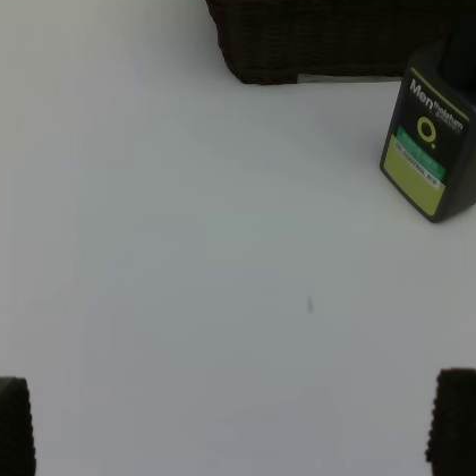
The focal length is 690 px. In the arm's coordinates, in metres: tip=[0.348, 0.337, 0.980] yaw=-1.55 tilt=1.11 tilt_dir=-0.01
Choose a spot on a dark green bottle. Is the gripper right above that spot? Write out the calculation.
Dark green bottle: at (449, 138)
Where the gripper would land: below the picture
Gap right in the picture ≈ 0.139 m
Gap up in the picture ≈ 0.226 m
Picture right, in the arm's axes = (cos(yaw), sin(yaw)) = (cos(-1.55), sin(-1.55)) = (0.021, -1.000)
Picture up, in the arm's axes = (-sin(yaw), cos(yaw)) = (1.000, 0.021)
Move = gap right × picture right + gap up × picture up = 0.139 × (0.021, -1.000) + 0.226 × (1.000, 0.021) = (0.229, -0.134) m
Target = tip + move = (0.348, 0.337) + (0.229, -0.134) = (0.577, 0.203) m
Distance to move = √(0.229² + (-0.134)²) = 0.265 m
Lined up (within 0.02 m)? 0.265 ≥ 0.02, so no
